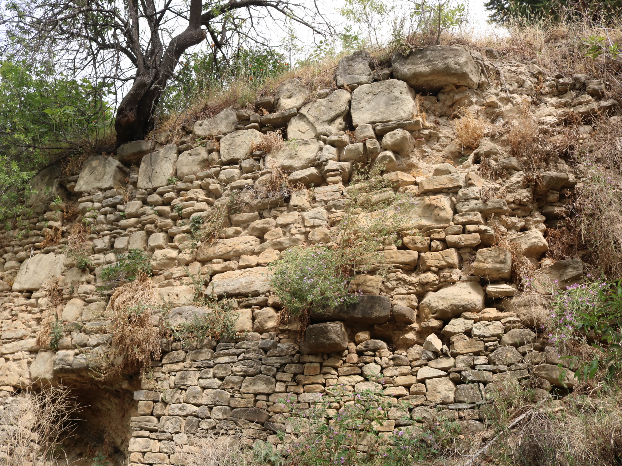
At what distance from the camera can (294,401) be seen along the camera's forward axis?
4.33m

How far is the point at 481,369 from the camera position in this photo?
157 inches

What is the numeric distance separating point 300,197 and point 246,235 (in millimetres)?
714

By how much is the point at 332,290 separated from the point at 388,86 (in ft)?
7.77

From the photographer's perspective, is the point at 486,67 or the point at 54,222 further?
the point at 54,222

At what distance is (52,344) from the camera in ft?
18.8

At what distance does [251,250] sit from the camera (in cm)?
533

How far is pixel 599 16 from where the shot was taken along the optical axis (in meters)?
6.28

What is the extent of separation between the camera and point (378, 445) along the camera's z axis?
3.93m

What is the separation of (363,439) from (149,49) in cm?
597

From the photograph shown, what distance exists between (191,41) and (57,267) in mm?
3686

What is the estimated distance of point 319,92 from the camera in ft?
18.8

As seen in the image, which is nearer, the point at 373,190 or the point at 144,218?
the point at 373,190

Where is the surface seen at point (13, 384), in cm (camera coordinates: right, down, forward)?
(-341, 174, 580)

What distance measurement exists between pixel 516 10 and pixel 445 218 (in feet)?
17.1

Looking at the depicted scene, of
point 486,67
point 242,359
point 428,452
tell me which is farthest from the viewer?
point 486,67

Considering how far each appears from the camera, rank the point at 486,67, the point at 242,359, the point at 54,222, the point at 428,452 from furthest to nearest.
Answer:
the point at 54,222
the point at 486,67
the point at 242,359
the point at 428,452

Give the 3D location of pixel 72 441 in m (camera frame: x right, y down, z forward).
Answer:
(-2.87, 2.51, 6.10)

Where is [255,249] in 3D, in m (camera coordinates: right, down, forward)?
(-0.58, 0.17, 5.31)

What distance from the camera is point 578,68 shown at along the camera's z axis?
546cm

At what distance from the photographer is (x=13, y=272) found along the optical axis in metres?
6.59

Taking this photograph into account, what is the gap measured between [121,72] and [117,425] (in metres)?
4.58

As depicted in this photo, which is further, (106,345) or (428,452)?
(106,345)
